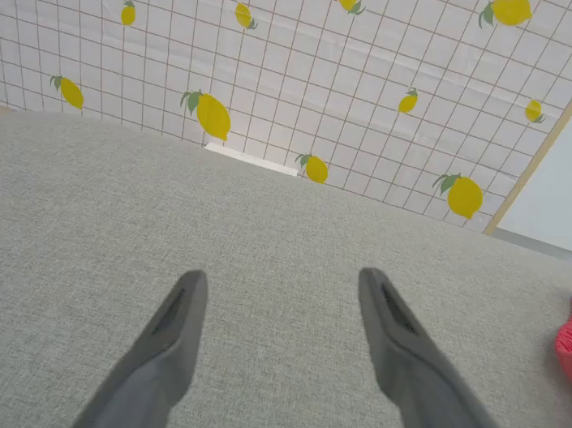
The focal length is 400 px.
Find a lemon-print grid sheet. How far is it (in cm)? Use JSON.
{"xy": [393, 83], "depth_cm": 78.0}
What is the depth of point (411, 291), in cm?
28.8
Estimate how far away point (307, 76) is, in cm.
80.3
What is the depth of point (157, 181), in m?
0.34
